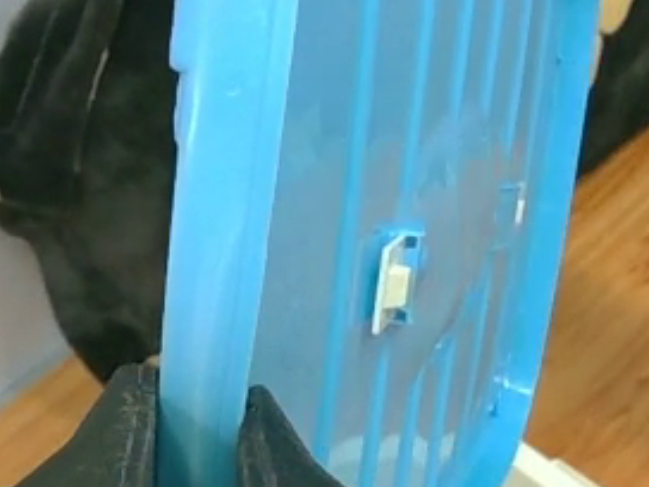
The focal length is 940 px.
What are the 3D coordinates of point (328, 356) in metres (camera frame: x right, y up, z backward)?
(0.000, -0.024, -0.202)

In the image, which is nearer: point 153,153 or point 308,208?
point 308,208

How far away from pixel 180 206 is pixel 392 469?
15.9cm

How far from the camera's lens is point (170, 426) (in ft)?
0.406

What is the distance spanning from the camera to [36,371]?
728mm

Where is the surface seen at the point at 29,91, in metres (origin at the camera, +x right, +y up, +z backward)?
(-0.165, 0.085, -0.511)

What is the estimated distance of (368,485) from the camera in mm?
243

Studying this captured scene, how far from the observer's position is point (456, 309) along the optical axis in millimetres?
307

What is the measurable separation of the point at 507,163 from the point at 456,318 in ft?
0.212

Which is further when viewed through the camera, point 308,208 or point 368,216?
point 368,216

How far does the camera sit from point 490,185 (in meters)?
0.322

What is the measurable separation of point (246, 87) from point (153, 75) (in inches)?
16.59

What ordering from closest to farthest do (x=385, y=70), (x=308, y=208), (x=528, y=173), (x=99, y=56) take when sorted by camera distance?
(x=308, y=208) < (x=385, y=70) < (x=528, y=173) < (x=99, y=56)

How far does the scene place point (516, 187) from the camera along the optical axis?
1.186 ft

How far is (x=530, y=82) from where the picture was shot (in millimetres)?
352

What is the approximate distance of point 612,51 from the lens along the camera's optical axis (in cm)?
72.1

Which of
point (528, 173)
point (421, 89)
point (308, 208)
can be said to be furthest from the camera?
point (528, 173)

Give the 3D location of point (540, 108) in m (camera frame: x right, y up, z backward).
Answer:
(0.083, 0.052, -0.380)

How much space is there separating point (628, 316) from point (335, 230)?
1.922 ft

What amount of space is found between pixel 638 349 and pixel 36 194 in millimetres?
447

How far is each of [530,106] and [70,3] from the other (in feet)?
0.899

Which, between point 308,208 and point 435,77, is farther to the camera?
point 435,77

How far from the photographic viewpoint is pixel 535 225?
0.412 meters
